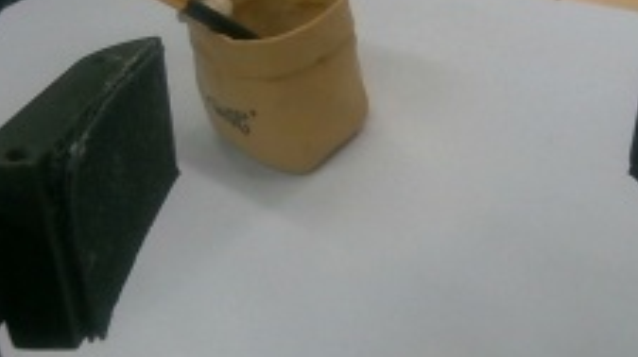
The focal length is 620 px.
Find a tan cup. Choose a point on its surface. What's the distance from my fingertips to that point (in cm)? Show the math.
Where the fingertips would meet: pixel (408, 126), depth: about 11.2 cm
Tan cup: pixel (287, 80), depth: about 26.3 cm
Forward = object depth - fingertip depth = 26.3 - 11.2 = 15.1 cm
Right of the fingertips: about -3.9 cm
Down from the fingertips: about -1.1 cm
Straight-line distance = sqrt(forward^2 + right^2 + down^2) = sqrt(15.1^2 + (-3.9)^2 + (-1.1)^2) = 15.6 cm
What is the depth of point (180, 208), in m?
0.289
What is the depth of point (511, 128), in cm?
30.2
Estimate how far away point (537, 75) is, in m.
0.335
